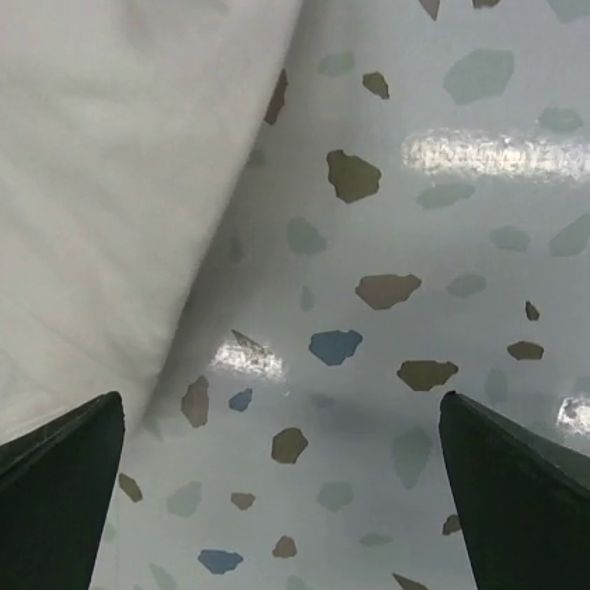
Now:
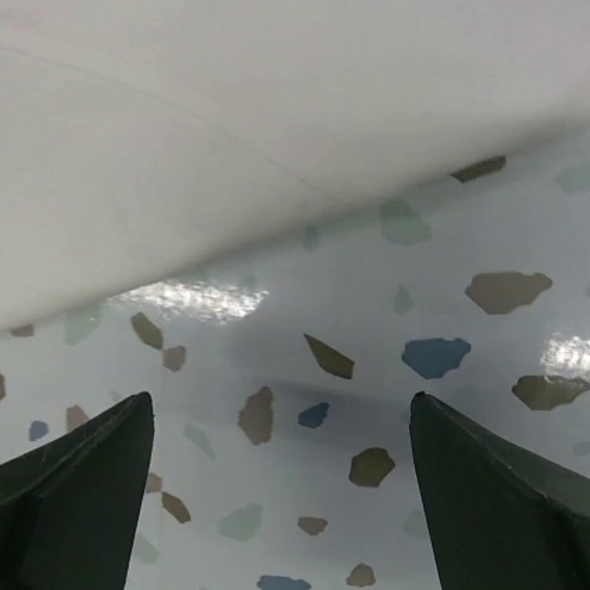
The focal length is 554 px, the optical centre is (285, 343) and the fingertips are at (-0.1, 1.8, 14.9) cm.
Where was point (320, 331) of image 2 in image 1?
[244, 326]
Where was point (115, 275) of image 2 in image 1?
[83, 282]
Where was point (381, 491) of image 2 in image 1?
[298, 467]
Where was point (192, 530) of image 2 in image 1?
[144, 508]
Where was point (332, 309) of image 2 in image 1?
[254, 307]
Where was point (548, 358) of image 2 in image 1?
[423, 345]
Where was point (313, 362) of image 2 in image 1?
[239, 353]
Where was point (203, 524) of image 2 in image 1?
[153, 502]
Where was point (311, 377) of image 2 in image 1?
[238, 366]
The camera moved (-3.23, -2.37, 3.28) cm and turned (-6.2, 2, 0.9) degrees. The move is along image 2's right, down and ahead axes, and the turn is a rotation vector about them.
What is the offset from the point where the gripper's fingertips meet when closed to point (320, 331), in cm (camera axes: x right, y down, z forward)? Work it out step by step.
Same point in image 1: (244, 326)
Lens distortion: small
With the camera's turn undone = (244, 326) rotated by (6.2, -2, -0.9) degrees = (223, 266)
Parallax in x = 223 − 320 = -97 px
Pixels from centre = 223 − 285 = -62 px
Depth = (focal length × move right − pixels from centre × move ahead) ÷ parallax = (554 × (-3.23) − (-62) × 3.28) ÷ (-97) = (-1789.42 − (-203.36)) ÷ (-97) = -1586.06 ÷ (-97) = 16.4 cm
Right of the camera = (x − centre x) × depth ÷ focal length = (320 − 285) × 16.4 ÷ 554 = 1.0 cm
Down from the camera = (y − centre y) × depth ÷ focal length = (331 − 343) × 16.4 ÷ 554 = -0.4 cm
Offset = (right, down, depth) − fingertips = (1.0, -0.4, 16.4) − (-0.1, 1.8, 14.9) = (1.1, -2.2, 1.5) cm
Between the fingers? no
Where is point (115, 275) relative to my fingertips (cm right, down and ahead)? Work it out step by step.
Same point in image 1: (83, 282)
Lens distortion: small
With the camera's turn undone = (83, 282) rotated by (6.2, -2, -0.9) degrees = (55, 223)
Parallax in x = 55 − 115 = -60 px
Pixels from centre = 55 − 285 = -230 px
Depth = (focal length × move right − pixels from centre × move ahead) ÷ parallax = (554 × (-3.23) − (-230) × 3.28) ÷ (-60) = (-1789.42 − (-754.4)) ÷ (-60) = -1035.02 ÷ (-60) = 17.3 cm
Right of the camera = (x − centre x) × depth ÷ focal length = (115 − 285) × 17.3 ÷ 554 = -5.3 cm
Down from the camera = (y − centre y) × depth ÷ focal length = (275 − 343) × 17.3 ÷ 554 = -2.1 cm
Offset = (right, down, depth) − fingertips = (-5.3, -2.1, 17.3) − (-0.1, 1.8, 14.9) = (-5.2, -3.9, 2.4) cm
Between the fingers? no
